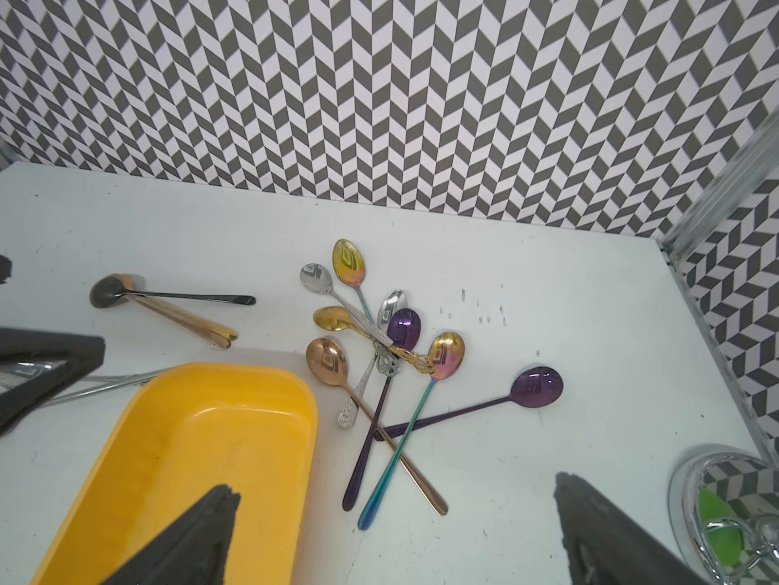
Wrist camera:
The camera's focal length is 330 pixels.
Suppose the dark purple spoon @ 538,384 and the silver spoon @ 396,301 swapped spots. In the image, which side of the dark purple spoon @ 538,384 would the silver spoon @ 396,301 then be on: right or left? Right
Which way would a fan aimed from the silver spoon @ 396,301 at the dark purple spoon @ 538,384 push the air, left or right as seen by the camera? Right
